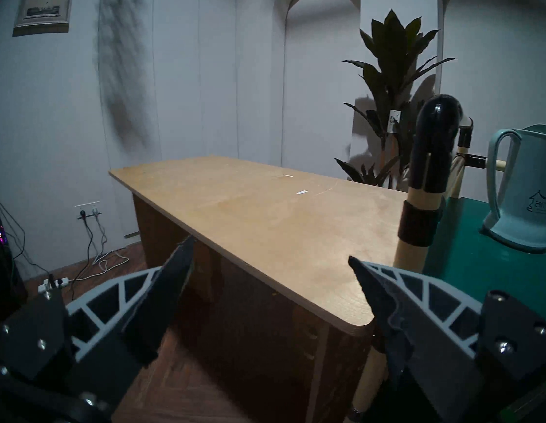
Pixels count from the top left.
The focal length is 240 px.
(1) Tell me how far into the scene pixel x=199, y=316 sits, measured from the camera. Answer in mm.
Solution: That's 1235 millimeters.
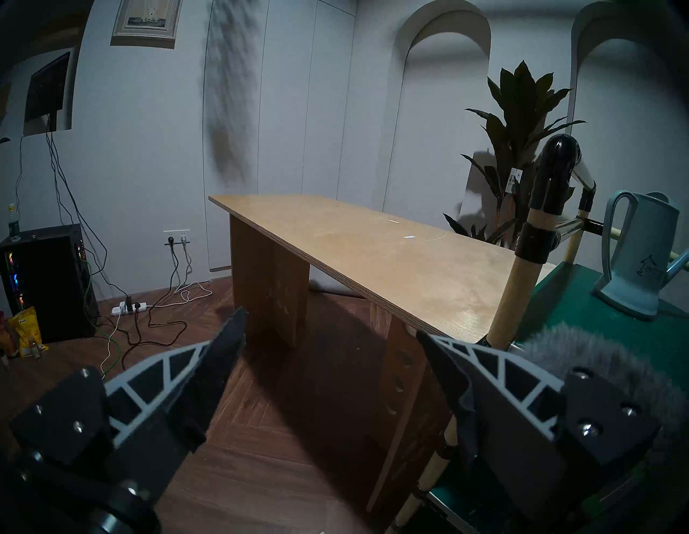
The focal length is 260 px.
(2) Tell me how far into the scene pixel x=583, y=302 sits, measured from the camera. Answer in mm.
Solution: That's 382 millimeters.
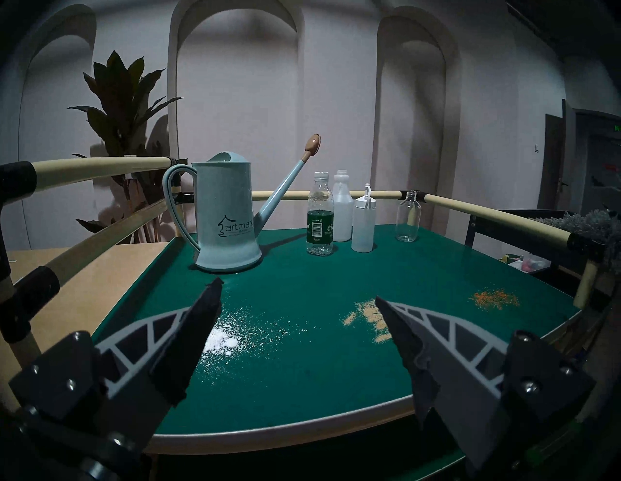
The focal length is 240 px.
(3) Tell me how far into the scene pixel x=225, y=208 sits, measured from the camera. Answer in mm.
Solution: That's 423 millimeters.
